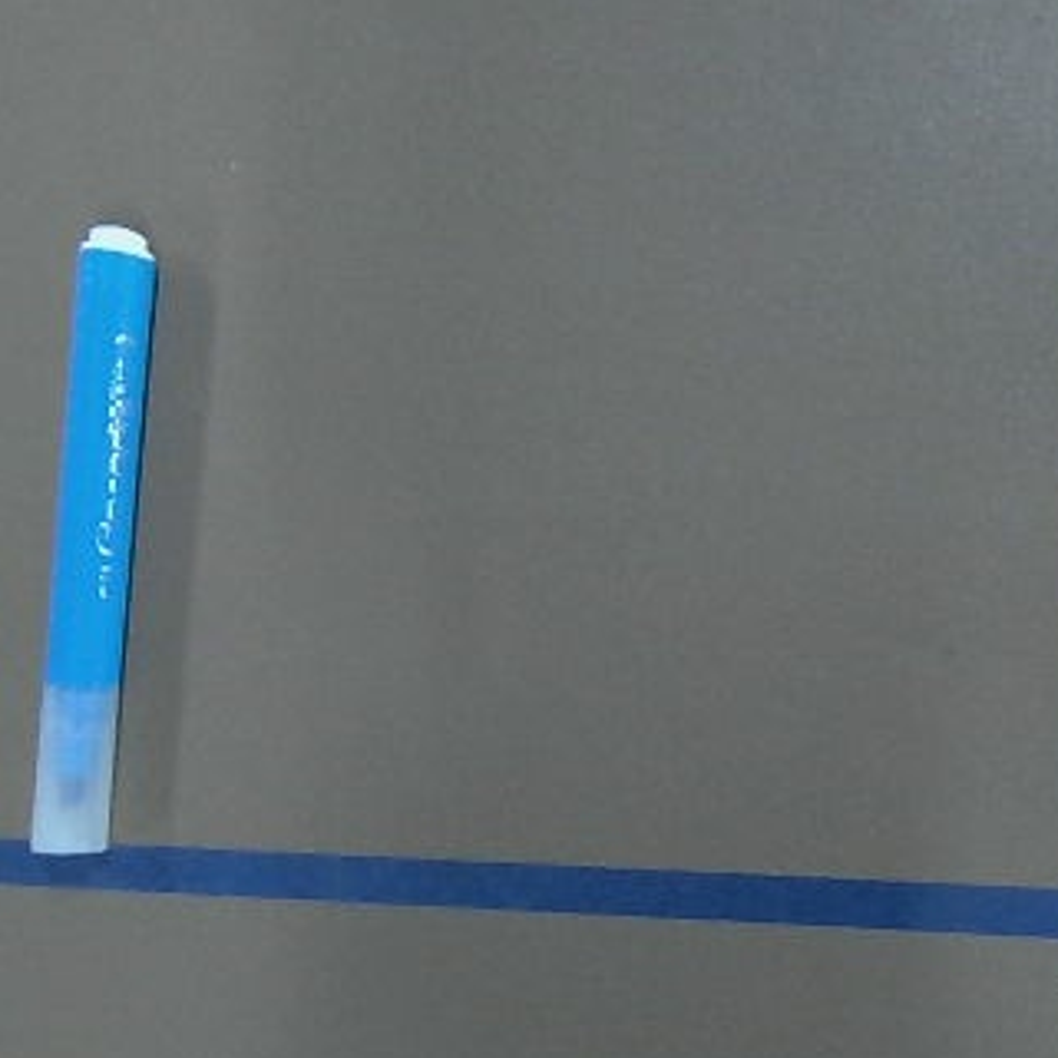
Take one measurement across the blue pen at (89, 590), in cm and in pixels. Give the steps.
Real size ≈ 13.3 cm
Endpoints: (67, 850), (120, 228)
Size in the image = √((120 − 67)² + (850 − 228)²) = 624 px
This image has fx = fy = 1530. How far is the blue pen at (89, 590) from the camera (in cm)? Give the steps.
Distance from the camera = focal length × real size ÷ size in the image = 1530 × 13.3 ÷ 624 = 32.6 cm
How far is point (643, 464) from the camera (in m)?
0.323
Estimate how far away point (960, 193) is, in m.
0.318
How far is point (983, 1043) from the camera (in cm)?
31.0
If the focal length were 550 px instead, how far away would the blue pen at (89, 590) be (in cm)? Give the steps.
Distance from the camera = focal length × real size ÷ size in the image = 550 × 13.3 ÷ 624 = 11.7 cm
